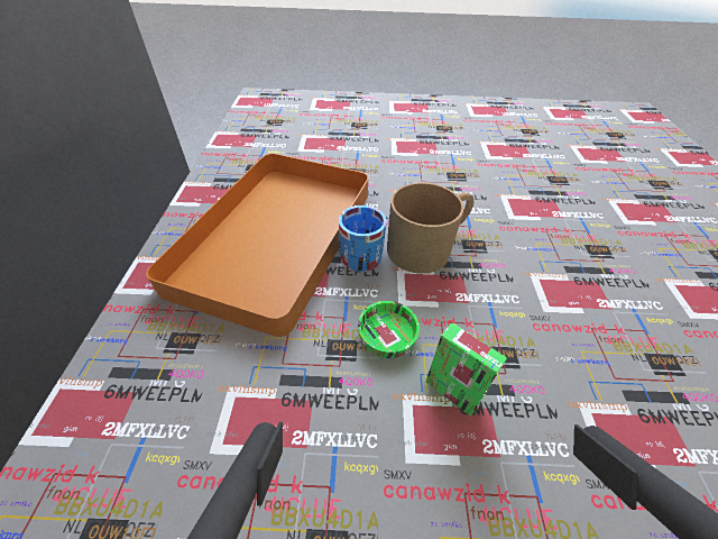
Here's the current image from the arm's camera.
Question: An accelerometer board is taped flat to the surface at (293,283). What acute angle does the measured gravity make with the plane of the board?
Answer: 90°

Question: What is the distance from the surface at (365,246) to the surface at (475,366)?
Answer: 18.7 centimeters

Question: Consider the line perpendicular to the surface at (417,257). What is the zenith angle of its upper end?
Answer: 89°

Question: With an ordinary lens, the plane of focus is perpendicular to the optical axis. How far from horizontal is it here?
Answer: 43°

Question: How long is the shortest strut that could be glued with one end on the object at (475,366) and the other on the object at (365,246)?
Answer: 14.5 centimeters

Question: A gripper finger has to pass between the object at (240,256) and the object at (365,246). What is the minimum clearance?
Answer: 0.5 centimeters

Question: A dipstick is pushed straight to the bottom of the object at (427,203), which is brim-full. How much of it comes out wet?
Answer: 7.1 centimeters

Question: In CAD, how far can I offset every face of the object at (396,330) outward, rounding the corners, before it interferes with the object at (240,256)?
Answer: 6.5 centimeters

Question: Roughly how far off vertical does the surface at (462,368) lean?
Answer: 0°

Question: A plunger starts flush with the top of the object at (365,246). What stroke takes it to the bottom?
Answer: 5.7 centimeters

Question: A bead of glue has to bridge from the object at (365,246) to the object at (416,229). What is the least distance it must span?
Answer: 0.6 centimeters

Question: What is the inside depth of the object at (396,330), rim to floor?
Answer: 1.3 centimeters

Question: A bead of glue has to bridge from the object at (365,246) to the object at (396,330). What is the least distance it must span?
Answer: 6.1 centimeters

